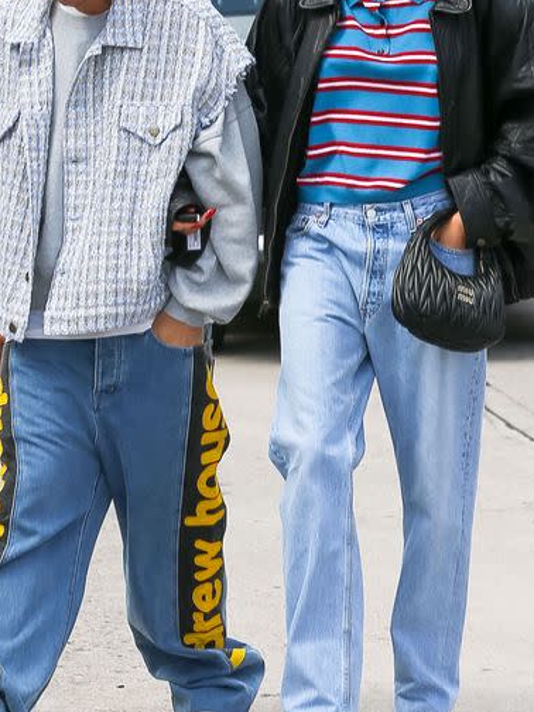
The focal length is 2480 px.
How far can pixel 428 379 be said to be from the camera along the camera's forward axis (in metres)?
4.85

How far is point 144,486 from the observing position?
4.84 metres

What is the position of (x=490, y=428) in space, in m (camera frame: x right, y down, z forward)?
(0.77, 0.25, 8.61)

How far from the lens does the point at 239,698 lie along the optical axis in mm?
5096

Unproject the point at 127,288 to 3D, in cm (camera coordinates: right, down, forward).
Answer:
(-26, -12, 460)

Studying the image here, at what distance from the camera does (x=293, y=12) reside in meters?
4.88

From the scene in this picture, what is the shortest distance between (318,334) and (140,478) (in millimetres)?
444

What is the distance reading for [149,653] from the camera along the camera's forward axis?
5.05 m

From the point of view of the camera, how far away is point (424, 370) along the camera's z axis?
485 cm

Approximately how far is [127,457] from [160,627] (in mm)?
385

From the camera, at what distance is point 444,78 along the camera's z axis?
4738 mm

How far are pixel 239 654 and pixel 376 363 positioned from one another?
2.29ft

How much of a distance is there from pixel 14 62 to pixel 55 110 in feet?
0.41

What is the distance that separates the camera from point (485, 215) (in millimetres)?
4784

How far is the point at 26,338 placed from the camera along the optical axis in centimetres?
472

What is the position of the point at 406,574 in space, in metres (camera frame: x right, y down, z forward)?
(0.28, 0.43, 4.96)

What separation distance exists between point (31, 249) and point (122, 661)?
149cm

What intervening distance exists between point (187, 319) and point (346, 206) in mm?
395
